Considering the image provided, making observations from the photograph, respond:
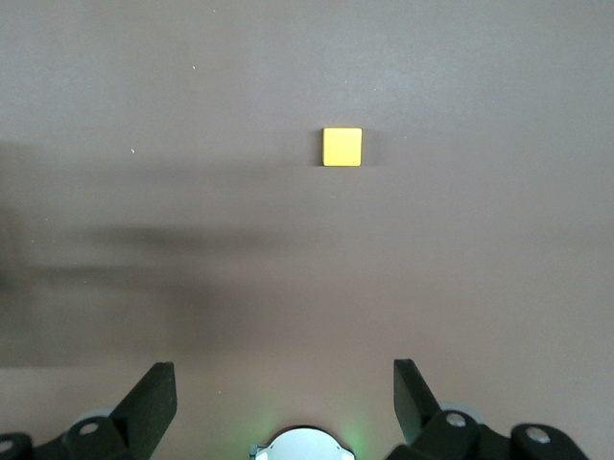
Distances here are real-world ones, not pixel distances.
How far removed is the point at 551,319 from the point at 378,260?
0.32m

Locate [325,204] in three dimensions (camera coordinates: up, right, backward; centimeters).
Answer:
(4.1, 2.5, -57.3)

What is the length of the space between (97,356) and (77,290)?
13.0 cm

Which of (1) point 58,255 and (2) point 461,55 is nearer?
(2) point 461,55

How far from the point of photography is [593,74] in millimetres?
514

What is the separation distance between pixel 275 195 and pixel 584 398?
673 mm

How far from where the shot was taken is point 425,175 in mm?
558

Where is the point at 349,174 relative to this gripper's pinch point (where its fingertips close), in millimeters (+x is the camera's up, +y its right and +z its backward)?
(145, 71, -396)

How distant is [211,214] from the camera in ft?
1.90

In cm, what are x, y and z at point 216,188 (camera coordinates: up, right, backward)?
(6.6, -14.2, -56.7)

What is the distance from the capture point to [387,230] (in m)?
0.58

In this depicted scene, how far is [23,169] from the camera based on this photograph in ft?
1.84

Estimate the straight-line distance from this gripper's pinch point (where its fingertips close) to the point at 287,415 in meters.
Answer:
0.60

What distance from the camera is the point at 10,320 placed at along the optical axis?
2.098 ft

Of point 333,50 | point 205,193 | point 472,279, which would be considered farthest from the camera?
point 472,279

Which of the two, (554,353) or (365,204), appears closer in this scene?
(365,204)

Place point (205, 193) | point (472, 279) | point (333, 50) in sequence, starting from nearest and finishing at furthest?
point (333, 50) < point (205, 193) < point (472, 279)

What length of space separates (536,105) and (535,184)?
115 millimetres

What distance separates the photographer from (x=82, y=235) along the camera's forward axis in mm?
592

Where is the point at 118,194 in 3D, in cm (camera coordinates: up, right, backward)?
(5.8, -29.5, -57.1)

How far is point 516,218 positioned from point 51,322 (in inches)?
31.35

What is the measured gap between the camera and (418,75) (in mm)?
517

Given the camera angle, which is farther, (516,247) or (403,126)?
(516,247)

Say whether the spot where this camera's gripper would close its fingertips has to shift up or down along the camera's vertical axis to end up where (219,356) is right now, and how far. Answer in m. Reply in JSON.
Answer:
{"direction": "down", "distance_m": 0.164}

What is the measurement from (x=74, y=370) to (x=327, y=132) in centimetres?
61.9

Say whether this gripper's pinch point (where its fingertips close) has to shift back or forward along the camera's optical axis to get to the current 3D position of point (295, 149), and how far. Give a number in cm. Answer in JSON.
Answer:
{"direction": "forward", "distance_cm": 38.5}

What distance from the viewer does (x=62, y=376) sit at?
674 mm
